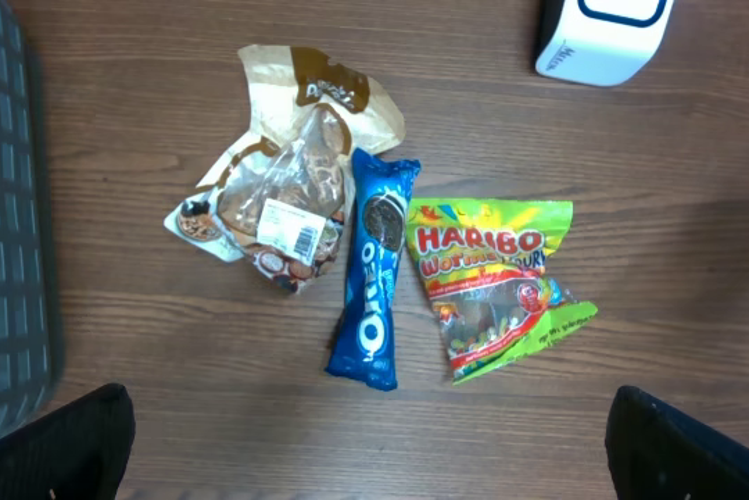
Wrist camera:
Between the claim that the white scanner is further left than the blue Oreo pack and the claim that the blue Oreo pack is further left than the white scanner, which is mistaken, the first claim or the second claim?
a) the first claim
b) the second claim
a)
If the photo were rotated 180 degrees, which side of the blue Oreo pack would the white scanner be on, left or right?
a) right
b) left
b)
